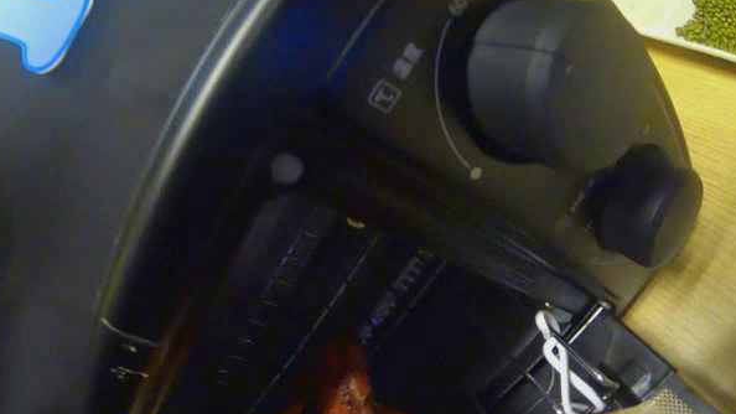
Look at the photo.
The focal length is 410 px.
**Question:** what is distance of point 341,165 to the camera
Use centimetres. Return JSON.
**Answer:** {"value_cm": 7}

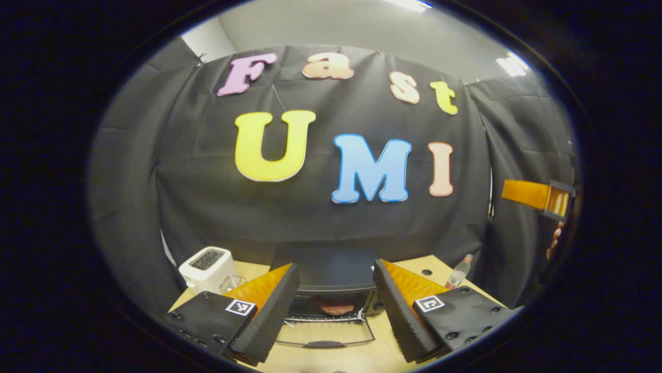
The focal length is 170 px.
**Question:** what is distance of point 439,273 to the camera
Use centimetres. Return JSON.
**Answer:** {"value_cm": 55}

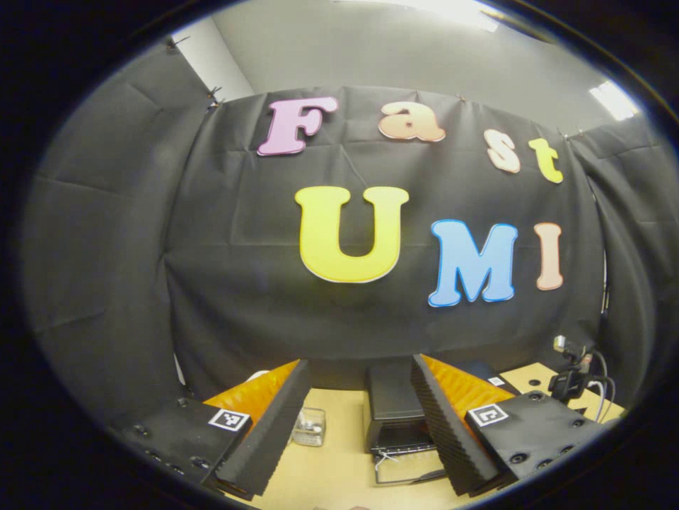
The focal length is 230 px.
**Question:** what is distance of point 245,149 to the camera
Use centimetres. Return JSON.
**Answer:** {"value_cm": 75}

